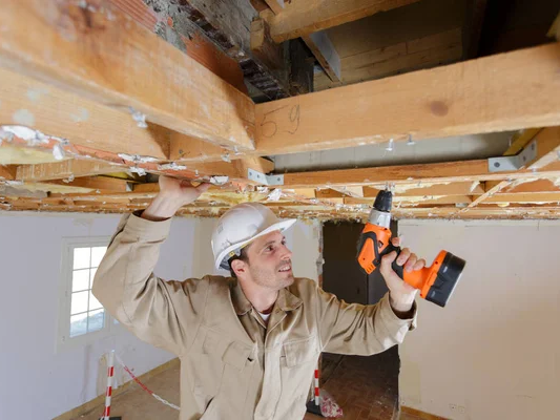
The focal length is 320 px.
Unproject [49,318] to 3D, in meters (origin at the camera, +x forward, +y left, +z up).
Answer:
(3.58, 2.58, -1.22)

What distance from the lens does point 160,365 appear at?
480 cm

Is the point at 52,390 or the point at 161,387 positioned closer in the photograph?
the point at 52,390

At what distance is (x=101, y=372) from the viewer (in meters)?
4.01

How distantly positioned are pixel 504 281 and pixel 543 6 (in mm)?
3652

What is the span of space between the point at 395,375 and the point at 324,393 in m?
1.45

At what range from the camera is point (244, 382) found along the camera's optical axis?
48.4 inches

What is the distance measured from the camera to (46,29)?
1.03 feet

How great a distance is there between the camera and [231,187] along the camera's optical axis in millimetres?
1170

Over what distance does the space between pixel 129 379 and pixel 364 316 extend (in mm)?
4255

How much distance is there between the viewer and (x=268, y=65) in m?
0.78

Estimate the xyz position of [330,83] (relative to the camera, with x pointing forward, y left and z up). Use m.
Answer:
(1.14, -0.18, 0.46)

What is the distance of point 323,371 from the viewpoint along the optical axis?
4903mm

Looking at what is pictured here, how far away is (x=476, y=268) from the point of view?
11.8 feet

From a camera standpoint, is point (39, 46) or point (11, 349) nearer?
point (39, 46)

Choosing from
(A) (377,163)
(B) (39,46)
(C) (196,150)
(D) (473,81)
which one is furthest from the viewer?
(A) (377,163)

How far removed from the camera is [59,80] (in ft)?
1.12

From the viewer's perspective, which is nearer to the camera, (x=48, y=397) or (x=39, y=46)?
(x=39, y=46)

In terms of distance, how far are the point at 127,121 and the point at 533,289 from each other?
420cm

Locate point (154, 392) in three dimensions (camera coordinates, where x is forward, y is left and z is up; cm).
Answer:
(426, 168, -245)

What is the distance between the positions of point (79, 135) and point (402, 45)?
0.93m

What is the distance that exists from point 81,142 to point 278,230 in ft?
3.02

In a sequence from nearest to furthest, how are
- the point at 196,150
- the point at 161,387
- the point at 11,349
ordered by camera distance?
the point at 196,150
the point at 11,349
the point at 161,387
